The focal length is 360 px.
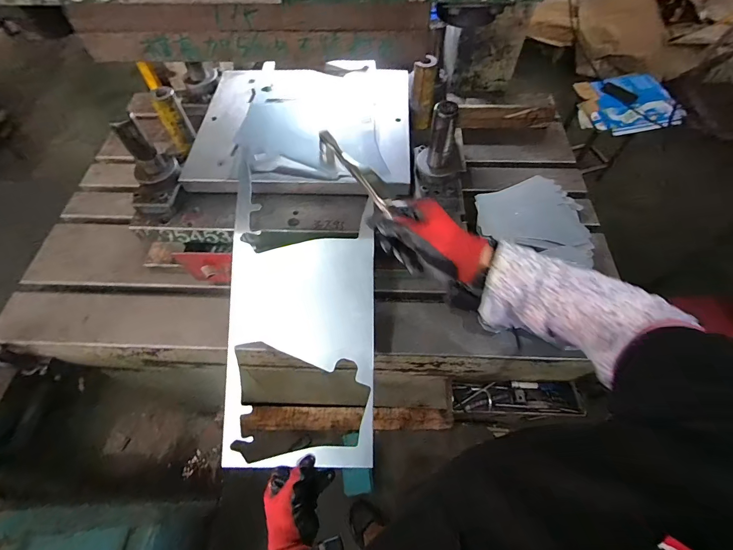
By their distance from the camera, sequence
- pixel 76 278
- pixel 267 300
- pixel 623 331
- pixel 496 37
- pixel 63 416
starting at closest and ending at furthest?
pixel 623 331, pixel 267 300, pixel 76 278, pixel 496 37, pixel 63 416

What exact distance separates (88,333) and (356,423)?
90.0cm

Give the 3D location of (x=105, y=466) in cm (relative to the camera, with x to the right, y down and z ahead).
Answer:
(-108.7, 79.8, 148.0)

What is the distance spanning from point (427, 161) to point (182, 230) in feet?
1.490

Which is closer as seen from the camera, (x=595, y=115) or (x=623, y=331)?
(x=623, y=331)

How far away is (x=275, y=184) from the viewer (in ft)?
2.078

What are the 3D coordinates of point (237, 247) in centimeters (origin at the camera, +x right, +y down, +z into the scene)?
(-21.4, -4.5, 58.9)

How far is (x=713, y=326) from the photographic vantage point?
1316mm

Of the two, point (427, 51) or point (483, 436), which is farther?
point (483, 436)

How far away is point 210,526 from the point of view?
127.7 centimetres

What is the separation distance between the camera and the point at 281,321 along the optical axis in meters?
0.586

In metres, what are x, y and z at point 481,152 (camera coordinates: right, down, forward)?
(0.311, -0.331, 0.961)

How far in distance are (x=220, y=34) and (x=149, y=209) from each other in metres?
0.341

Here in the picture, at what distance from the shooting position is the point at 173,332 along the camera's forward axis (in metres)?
0.715

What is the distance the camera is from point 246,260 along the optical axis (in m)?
0.589

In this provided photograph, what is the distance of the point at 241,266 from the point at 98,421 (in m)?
1.546

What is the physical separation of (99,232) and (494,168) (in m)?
0.985

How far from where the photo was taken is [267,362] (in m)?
0.725

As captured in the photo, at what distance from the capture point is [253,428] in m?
1.276

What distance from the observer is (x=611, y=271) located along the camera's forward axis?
0.780 m

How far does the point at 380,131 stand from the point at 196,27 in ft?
1.147

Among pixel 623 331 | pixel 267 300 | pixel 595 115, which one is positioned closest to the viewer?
pixel 623 331

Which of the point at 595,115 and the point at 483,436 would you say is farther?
the point at 595,115
